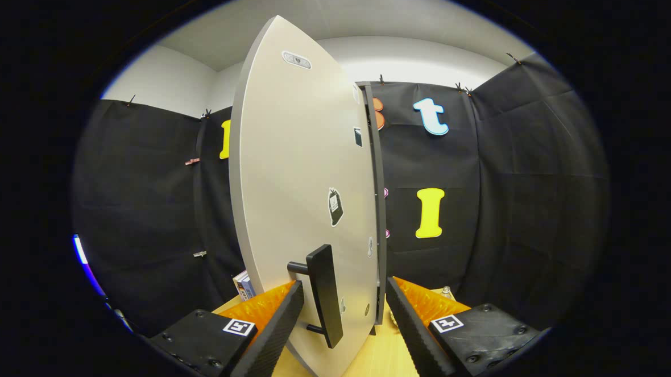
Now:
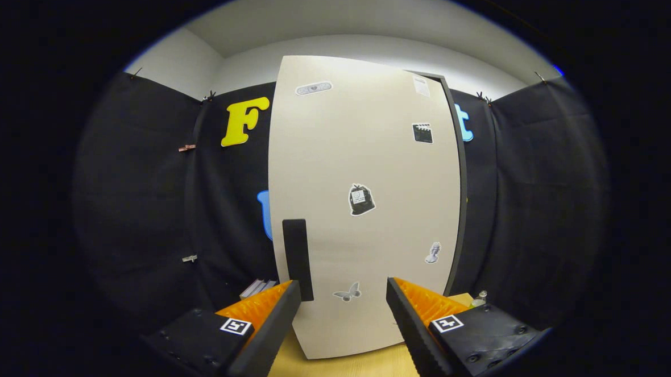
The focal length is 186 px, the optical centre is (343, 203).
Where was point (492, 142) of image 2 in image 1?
[473, 133]
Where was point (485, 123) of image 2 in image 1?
[465, 113]
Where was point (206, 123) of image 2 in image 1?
[206, 138]
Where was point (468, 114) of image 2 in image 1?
[443, 107]
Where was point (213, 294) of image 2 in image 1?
[219, 285]
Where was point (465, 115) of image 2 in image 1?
[439, 109]
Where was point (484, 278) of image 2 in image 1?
[472, 277]
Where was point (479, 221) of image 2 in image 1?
[460, 215]
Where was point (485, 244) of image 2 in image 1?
[469, 238]
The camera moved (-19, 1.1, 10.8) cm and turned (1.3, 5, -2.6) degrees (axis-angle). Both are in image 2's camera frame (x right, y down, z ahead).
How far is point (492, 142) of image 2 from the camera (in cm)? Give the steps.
Match in image 1: (473, 133)
Lens distortion: too large to triangulate
Depth by eye ~ 76.6 cm
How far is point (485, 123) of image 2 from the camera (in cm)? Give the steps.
Match in image 1: (465, 113)
Lens distortion: too large to triangulate
Depth by eye ~ 75.6 cm
